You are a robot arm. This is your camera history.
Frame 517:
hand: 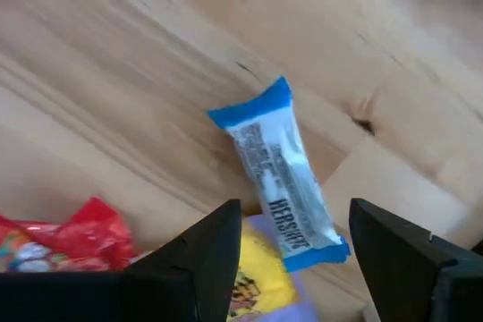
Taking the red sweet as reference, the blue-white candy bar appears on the right side in the photo.
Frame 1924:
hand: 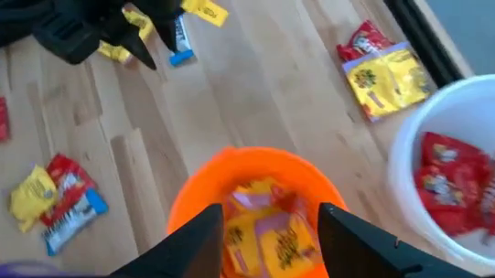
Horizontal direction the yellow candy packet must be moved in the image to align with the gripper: right.
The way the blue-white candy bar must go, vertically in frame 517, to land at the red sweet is down.
